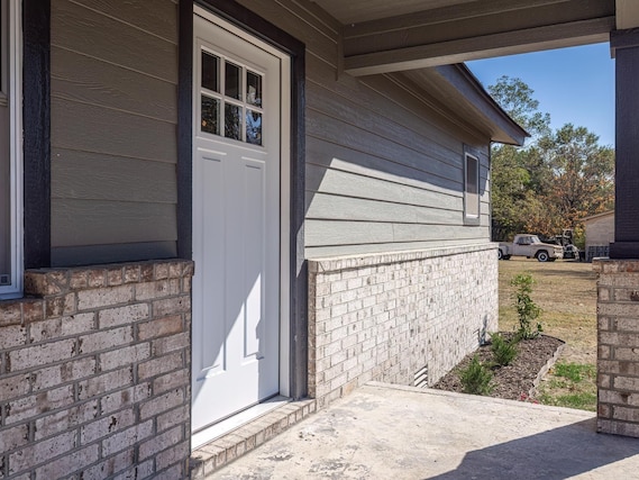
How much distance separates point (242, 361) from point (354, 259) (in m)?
1.34

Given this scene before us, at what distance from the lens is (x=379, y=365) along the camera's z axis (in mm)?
4989

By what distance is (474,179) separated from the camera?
9026mm

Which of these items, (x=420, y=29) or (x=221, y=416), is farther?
(x=420, y=29)

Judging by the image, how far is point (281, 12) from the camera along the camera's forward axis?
11.8 ft

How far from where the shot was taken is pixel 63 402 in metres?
2.02

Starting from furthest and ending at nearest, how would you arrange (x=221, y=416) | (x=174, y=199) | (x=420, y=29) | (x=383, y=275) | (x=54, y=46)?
1. (x=383, y=275)
2. (x=420, y=29)
3. (x=221, y=416)
4. (x=174, y=199)
5. (x=54, y=46)

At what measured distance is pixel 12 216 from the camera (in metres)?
1.98

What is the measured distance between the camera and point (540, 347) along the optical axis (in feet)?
26.6

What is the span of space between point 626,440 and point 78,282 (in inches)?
130

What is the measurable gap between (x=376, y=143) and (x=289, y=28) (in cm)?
172

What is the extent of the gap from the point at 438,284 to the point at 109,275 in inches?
198

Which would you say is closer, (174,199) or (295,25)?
(174,199)

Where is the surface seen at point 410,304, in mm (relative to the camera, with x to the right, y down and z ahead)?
(946, 666, 5747)

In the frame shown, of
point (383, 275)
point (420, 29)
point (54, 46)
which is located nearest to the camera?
point (54, 46)

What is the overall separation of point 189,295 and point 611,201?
3756 cm

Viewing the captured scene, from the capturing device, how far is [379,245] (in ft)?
17.0

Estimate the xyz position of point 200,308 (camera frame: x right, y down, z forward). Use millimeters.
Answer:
(-666, 384, 3093)

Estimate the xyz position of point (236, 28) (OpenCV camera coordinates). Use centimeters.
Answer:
(-48, -122, 320)

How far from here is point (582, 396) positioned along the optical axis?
5.97m

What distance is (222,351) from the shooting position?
3287 mm

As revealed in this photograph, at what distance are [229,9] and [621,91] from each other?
250 centimetres

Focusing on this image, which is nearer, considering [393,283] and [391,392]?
[391,392]
